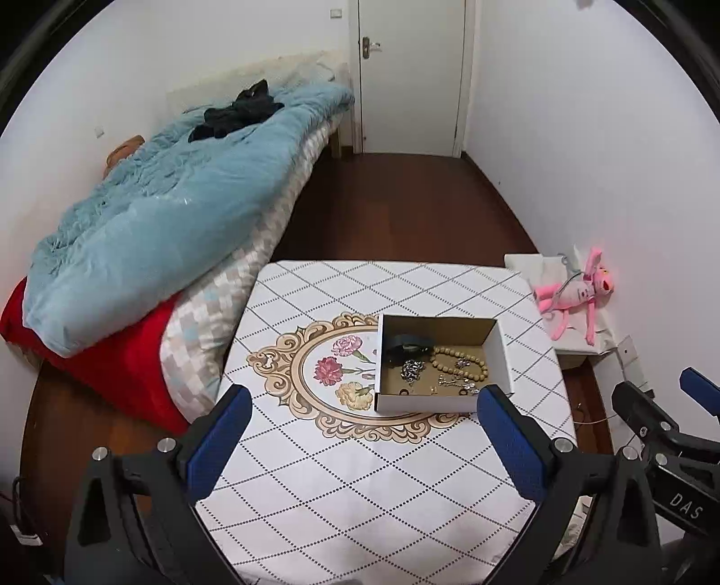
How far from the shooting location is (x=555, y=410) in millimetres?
338

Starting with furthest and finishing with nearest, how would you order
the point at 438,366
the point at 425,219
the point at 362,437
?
the point at 425,219
the point at 438,366
the point at 362,437

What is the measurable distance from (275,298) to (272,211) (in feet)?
1.05

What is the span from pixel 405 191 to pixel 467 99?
1083 millimetres

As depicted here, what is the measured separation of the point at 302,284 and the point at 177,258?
0.810 feet

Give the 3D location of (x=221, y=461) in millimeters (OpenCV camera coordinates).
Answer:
(-50, 55, 77)

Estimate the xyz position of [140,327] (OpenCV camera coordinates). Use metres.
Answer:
(-0.397, 0.038, 0.374)

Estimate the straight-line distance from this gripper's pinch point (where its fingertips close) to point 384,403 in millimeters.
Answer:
220

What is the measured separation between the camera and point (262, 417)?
0.35m

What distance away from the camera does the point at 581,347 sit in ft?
2.18

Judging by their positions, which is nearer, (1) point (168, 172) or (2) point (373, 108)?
(1) point (168, 172)

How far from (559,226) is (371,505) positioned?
1.21 metres

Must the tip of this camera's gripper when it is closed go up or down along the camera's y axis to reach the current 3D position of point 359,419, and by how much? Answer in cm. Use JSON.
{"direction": "down", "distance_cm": 12.0}

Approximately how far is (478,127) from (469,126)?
20.4 cm

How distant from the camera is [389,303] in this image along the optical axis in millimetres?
484

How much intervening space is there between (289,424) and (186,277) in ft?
1.07

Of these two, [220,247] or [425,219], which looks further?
[425,219]

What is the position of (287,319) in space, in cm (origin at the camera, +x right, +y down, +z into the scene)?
(-13.0, 2.3, 46.4)

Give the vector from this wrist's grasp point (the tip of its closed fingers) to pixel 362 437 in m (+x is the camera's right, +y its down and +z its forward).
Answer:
(0.000, 0.140, 0.208)

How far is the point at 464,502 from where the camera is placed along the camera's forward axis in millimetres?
272

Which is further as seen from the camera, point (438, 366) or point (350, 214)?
point (350, 214)

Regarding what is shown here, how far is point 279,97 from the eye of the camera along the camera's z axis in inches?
51.34

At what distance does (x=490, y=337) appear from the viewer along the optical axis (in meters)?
0.39

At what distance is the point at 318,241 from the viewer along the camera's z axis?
4.239ft

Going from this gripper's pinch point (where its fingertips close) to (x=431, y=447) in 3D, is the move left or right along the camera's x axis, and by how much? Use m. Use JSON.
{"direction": "right", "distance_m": 0.091}

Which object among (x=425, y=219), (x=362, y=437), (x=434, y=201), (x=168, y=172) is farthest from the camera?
(x=434, y=201)

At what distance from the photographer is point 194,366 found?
1.301 ft
